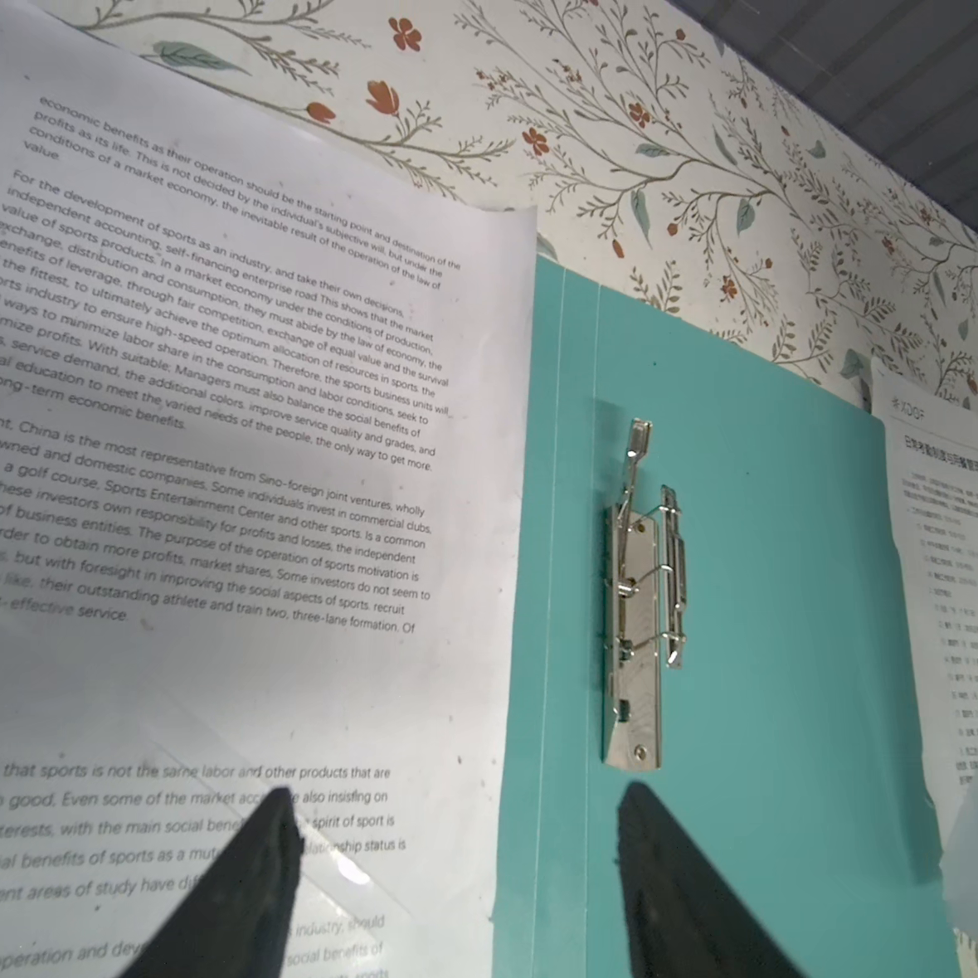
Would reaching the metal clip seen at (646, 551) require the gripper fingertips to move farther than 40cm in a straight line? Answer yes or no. no
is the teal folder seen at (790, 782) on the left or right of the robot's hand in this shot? right
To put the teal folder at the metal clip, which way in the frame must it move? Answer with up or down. up
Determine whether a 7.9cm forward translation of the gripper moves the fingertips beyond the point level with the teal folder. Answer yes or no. no
